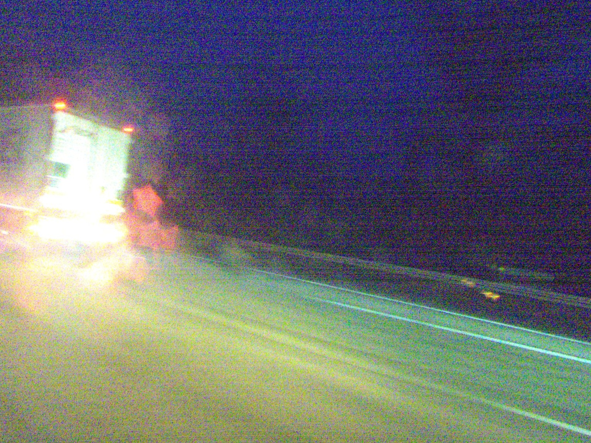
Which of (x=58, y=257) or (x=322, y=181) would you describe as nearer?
(x=58, y=257)

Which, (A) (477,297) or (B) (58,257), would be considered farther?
(A) (477,297)

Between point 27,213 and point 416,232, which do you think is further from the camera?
point 416,232

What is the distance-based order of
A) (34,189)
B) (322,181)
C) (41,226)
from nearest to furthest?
(41,226)
(34,189)
(322,181)

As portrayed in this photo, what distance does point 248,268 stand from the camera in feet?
46.1

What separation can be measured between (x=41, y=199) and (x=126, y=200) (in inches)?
86.9

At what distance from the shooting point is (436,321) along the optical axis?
27.7ft

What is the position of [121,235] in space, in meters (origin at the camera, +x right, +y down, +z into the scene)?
(-5.31, 0.41, 11.52)

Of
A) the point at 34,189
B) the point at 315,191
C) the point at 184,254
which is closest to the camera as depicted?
the point at 34,189

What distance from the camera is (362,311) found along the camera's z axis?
858 cm

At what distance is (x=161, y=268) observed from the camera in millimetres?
10533

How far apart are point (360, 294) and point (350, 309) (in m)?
2.89

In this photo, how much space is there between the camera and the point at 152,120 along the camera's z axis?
1185 centimetres

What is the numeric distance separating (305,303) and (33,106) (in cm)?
945

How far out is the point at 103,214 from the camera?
10876 mm

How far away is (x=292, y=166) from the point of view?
3178 centimetres

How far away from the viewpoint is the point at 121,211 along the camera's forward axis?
11367mm

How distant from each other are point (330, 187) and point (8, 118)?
21.8 meters

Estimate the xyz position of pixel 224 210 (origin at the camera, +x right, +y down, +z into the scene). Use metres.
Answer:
(-5.47, -0.82, 29.22)

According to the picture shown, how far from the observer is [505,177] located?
64.6ft

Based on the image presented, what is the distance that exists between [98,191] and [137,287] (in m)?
4.38

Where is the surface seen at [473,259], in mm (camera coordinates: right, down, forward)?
(9314, 1936, 20578)

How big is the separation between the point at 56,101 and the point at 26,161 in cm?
201
